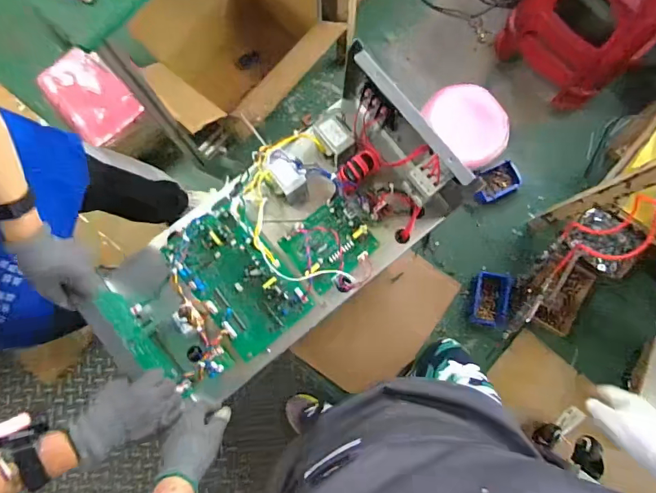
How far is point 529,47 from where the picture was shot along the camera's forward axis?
4.556ft

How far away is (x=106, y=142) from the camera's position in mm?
1245

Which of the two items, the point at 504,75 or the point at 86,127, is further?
the point at 504,75

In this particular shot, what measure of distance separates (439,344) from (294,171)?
44.3cm

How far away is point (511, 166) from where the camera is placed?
1.395 metres

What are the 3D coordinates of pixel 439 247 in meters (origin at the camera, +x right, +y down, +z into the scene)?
(0.368, 0.002, 1.372)

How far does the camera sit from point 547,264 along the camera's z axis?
4.072 ft

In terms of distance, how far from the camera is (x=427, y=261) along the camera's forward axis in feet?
4.506

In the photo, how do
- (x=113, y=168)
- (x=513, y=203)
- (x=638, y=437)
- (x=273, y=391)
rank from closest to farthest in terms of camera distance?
(x=638, y=437) < (x=113, y=168) < (x=273, y=391) < (x=513, y=203)

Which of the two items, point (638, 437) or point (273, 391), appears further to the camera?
point (273, 391)

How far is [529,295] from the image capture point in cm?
127.4

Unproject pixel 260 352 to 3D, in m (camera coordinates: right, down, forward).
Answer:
(-0.126, 0.199, 0.789)

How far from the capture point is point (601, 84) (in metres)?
1.331

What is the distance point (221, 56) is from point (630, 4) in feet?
3.893

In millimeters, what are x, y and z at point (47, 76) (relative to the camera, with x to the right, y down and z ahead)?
(-814, -492, 1239)

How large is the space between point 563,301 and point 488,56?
89.0 cm

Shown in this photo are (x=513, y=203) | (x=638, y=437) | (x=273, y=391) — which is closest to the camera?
(x=638, y=437)

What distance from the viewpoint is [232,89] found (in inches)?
57.80

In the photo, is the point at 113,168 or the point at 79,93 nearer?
the point at 113,168

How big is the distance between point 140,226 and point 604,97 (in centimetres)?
161.7

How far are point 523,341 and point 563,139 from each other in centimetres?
74.6

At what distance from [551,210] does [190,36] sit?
123.5cm

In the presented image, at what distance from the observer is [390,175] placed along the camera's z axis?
2.795 feet
